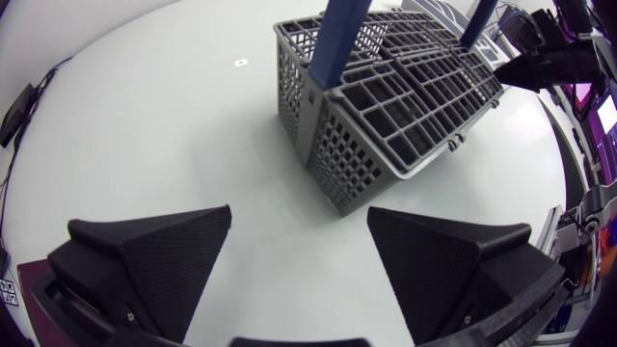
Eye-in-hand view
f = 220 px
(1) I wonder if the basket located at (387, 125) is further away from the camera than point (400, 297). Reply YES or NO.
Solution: YES
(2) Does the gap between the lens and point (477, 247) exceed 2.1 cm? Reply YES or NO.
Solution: YES
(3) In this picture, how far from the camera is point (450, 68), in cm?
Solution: about 15.5 cm
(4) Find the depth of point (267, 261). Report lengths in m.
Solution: about 0.183 m
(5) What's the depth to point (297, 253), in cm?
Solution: about 18.8 cm
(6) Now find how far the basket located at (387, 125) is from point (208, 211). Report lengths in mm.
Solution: about 98 mm
